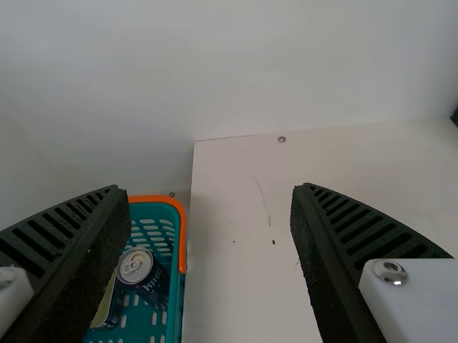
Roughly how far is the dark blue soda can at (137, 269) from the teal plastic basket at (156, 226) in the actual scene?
The distance is about 8.7 cm.

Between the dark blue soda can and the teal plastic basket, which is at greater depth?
The farther one is the teal plastic basket.

